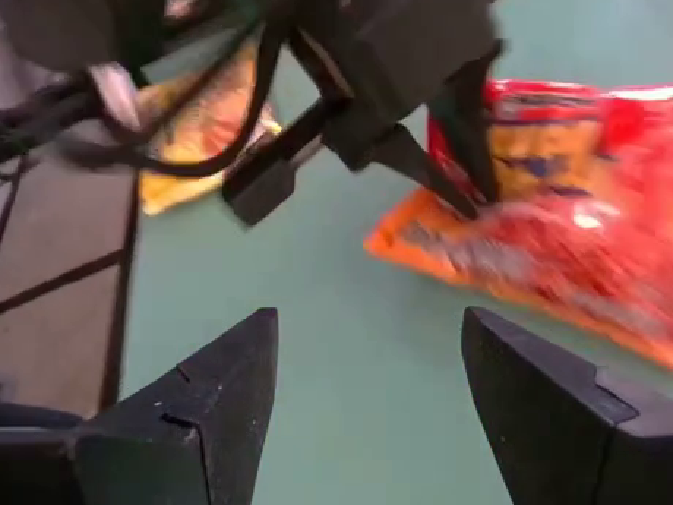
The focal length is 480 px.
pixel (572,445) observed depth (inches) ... 2.6
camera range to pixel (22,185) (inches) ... 91.8
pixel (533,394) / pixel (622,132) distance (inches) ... 6.8
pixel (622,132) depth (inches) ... 8.0
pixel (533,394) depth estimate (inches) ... 3.0
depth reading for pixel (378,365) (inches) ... 9.6
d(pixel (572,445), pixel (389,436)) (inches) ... 6.6
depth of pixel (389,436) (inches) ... 8.8
